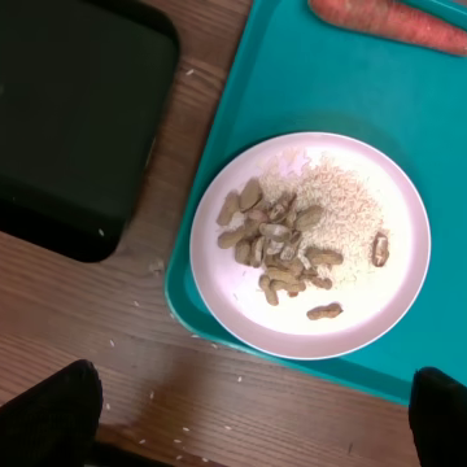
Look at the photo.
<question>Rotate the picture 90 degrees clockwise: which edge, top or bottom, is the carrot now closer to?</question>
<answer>bottom</answer>
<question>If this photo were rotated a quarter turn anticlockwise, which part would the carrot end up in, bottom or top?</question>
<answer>top</answer>
